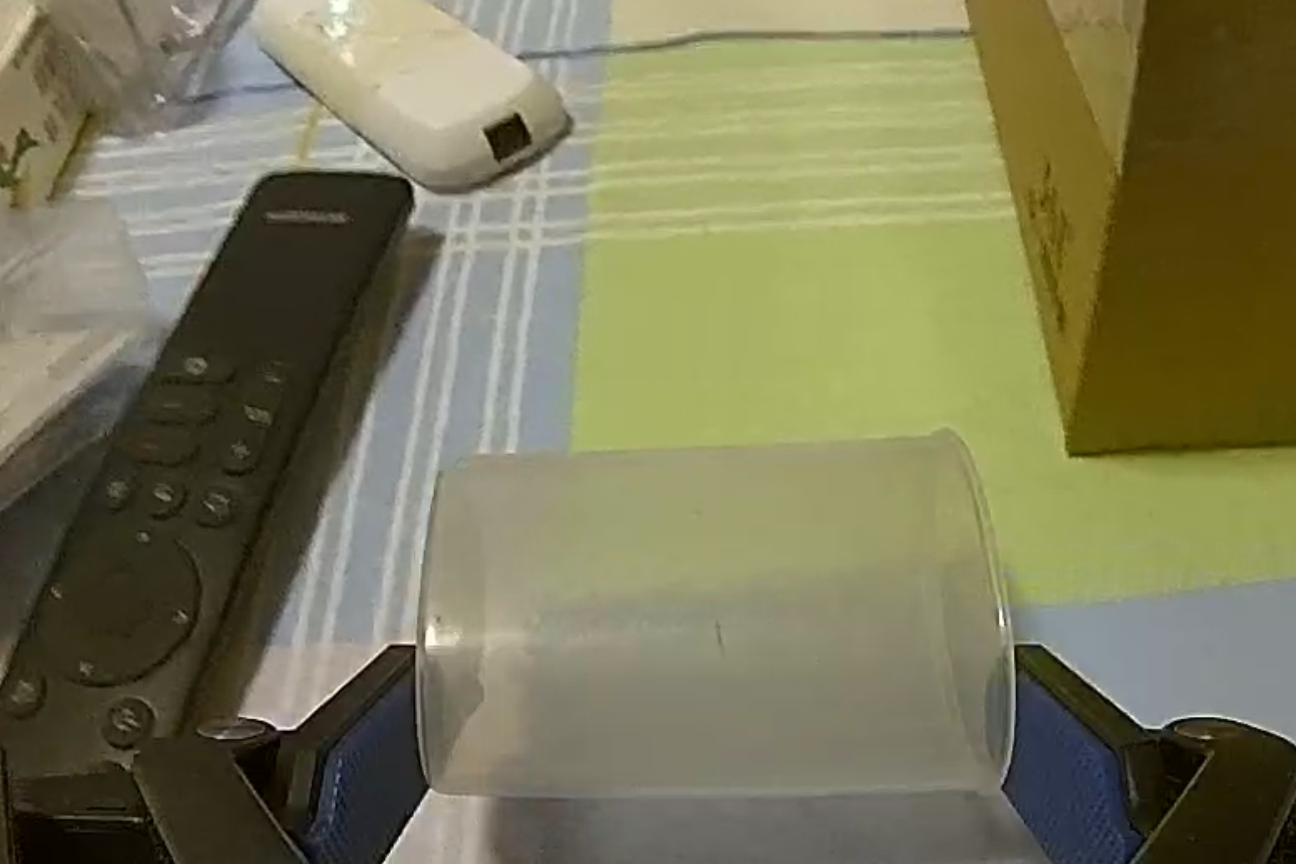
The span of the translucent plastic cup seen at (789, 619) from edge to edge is 40 mm.
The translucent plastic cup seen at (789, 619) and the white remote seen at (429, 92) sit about 193 mm from each other.
